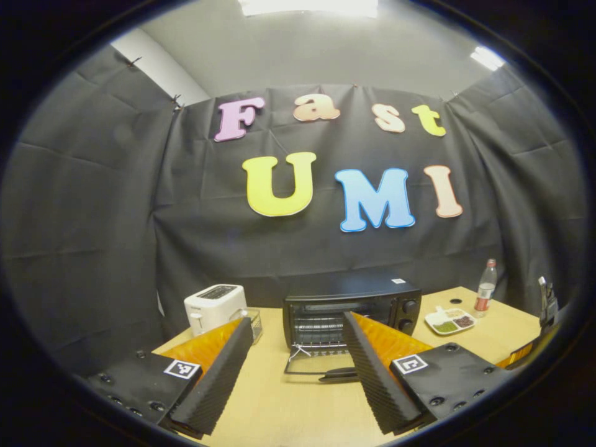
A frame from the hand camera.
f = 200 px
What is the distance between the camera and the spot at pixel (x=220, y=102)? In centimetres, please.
105.9 centimetres
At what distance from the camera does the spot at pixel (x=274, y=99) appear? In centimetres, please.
103.2 centimetres
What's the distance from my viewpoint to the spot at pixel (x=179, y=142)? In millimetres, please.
954 millimetres
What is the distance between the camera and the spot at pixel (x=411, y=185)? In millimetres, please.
862 millimetres
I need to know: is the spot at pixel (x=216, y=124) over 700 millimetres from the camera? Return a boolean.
True
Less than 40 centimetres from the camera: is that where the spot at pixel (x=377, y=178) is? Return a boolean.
False
